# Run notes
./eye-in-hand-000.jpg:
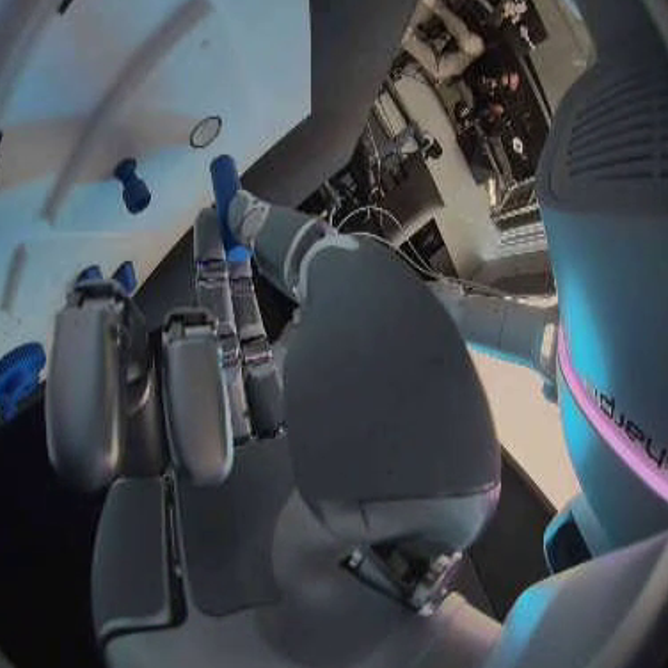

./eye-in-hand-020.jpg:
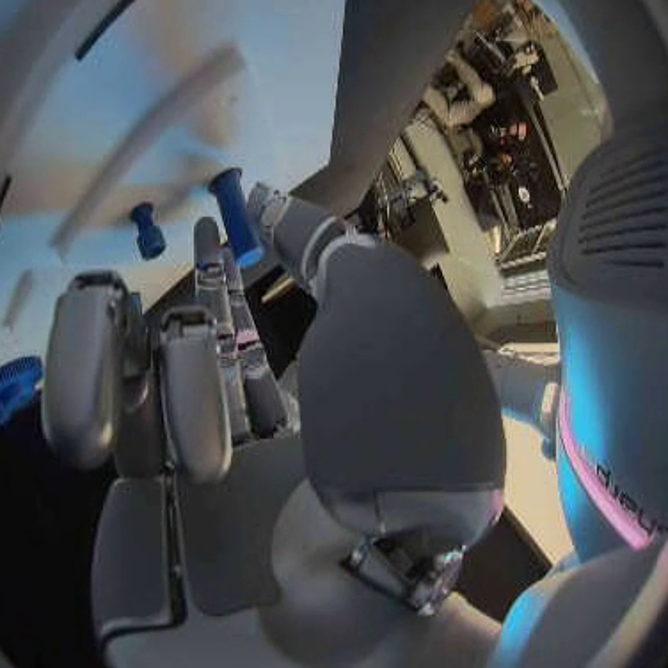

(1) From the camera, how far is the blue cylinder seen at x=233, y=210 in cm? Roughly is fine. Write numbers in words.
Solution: Eleven centimetres.
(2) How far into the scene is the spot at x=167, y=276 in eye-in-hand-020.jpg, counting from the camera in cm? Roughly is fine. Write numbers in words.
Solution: Nineteen centimetres.
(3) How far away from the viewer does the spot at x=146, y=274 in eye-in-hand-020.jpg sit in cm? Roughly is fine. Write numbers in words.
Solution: Fifteen centimetres.
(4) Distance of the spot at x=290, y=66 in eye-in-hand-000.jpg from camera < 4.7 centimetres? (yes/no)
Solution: No.
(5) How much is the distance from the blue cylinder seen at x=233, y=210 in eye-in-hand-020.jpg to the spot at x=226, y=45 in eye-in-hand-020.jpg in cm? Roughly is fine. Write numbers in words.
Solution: Seven centimetres.
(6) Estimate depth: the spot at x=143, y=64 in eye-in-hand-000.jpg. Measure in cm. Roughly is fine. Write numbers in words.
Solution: Four centimetres.
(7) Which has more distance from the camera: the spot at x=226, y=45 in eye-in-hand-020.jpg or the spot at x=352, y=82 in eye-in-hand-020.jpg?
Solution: The spot at x=352, y=82 in eye-in-hand-020.jpg.
